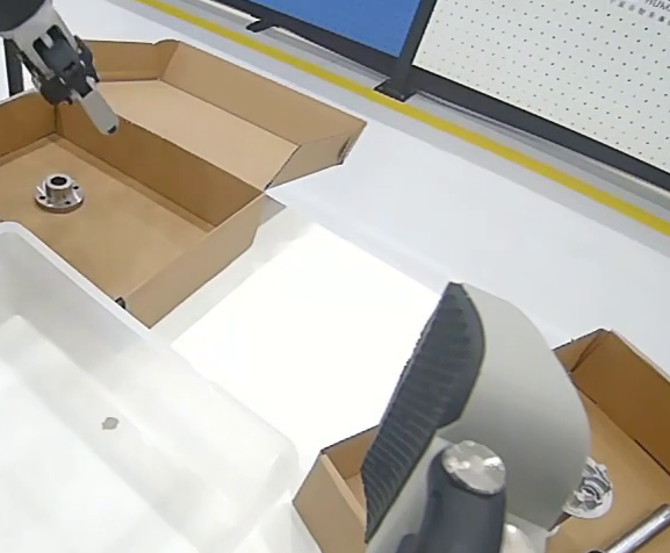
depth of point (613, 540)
It's roughly 0.48 m from the lens.
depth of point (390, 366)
It's roughly 0.51 m from the lens.
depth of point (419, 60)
It's roughly 2.02 m from the lens.
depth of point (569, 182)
It's roughly 1.99 m from the lens.
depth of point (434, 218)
It's roughly 1.69 m from the lens.
